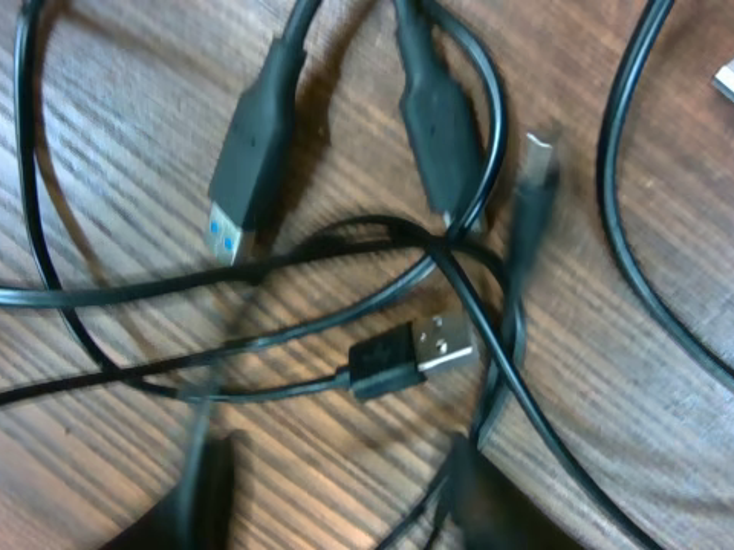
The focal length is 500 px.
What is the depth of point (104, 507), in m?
0.168
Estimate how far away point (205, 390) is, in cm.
13.7
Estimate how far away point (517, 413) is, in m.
0.117
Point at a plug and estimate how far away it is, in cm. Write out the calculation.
Pixel: (436, 106)
Opposite edges: (402, 117), (468, 99)
Span in pixels = √((468 - 402)² + (117 - 99)²) = 68 px
True span ≈ 1.3 cm
Distance from the camera = focal length · true span / span in pixels = 500 · 1.3 / 68 = 9.6 cm
